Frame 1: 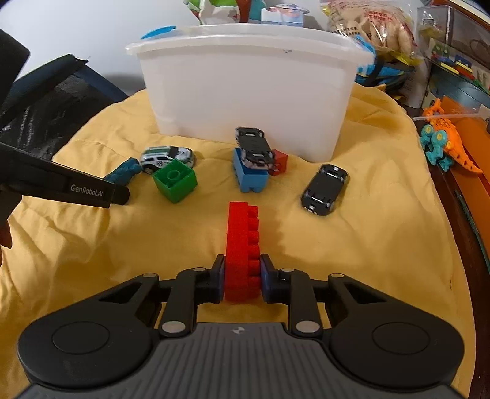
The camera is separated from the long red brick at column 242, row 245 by 0.14m.
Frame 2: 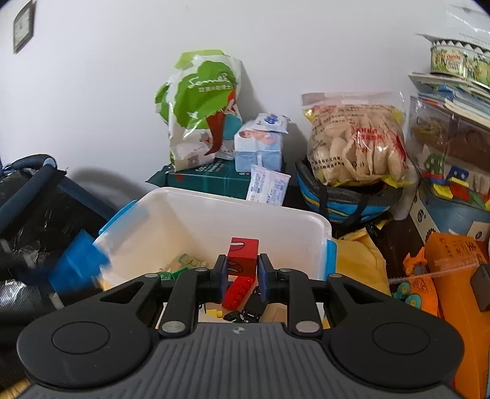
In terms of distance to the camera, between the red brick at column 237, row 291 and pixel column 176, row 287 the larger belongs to the red brick at column 237, row 291.
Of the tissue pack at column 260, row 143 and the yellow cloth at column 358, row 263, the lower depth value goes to the yellow cloth.
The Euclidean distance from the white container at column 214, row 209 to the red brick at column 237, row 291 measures 0.13m.
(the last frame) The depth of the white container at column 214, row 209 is 0.33m.
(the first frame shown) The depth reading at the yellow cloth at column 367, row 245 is 0.17m.
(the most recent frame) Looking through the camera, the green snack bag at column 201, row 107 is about 0.49m away.
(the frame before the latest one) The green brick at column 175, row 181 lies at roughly 0.21m from the camera.
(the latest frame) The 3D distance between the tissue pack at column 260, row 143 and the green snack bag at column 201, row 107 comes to 0.16m.
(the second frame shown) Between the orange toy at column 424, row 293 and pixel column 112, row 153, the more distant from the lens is pixel column 112, row 153.
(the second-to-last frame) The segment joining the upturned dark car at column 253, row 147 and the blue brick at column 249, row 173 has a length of 0.03m.
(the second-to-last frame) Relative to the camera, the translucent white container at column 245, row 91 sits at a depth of 0.22m.
